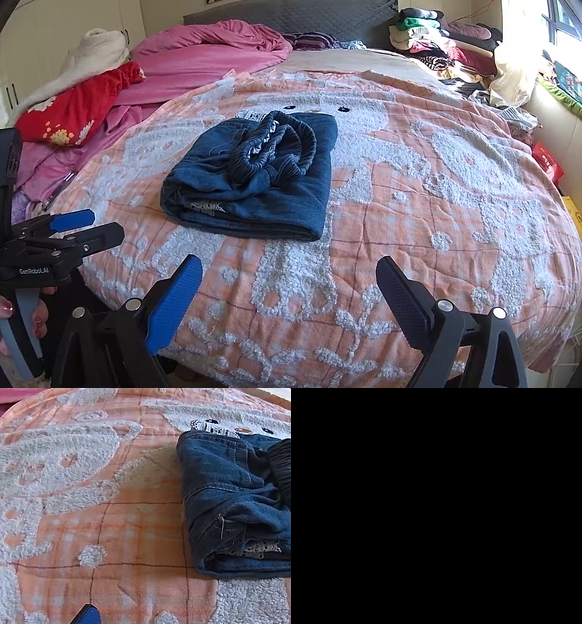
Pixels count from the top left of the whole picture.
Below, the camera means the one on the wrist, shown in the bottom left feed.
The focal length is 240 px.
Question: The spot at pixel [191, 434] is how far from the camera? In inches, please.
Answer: That's 10.9 inches.

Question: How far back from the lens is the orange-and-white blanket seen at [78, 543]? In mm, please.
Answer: Somewhere near 210 millimetres.

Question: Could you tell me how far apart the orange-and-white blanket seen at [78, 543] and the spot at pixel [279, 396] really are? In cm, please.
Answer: Looks like 73.1 centimetres.

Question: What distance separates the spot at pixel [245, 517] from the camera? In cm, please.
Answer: Approximately 15.7 centimetres.

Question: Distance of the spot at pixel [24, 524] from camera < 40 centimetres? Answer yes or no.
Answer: Yes

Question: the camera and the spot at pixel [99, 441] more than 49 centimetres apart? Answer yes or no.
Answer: No

